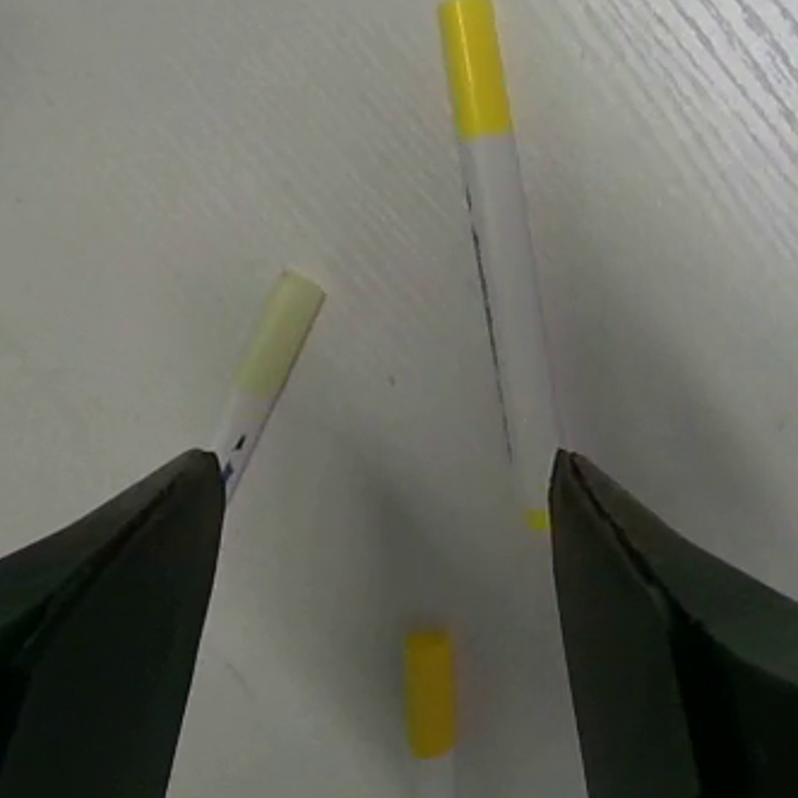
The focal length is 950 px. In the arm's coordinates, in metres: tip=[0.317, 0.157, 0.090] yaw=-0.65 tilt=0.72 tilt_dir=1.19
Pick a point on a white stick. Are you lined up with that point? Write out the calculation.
White stick: at (292, 306)
Spot straight below the gripper: (472, 377)
Gap right in the picture ≈ -0.044 m
Gap up in the picture ≈ 0.015 m
Picture right, in the arm's axes = (cos(yaw), sin(yaw)) = (cos(-0.65), sin(-0.65)) = (0.796, -0.605)
Picture up, in the arm's axes = (-sin(yaw), cos(yaw)) = (0.605, 0.796)
Move = gap right * picture right + gap up * picture up = -0.044 * (0.796, -0.605) + 0.015 * (0.605, 0.796) = (-0.026, 0.039) m
New position = tip + move = (0.317, 0.157) + (-0.026, 0.039) = (0.291, 0.196) m
Distance to move = sqrt((-0.026)^2 + 0.039^2) = 0.047 m
Lined up (within 0.02 m)? 0.047 >= 0.02, so no
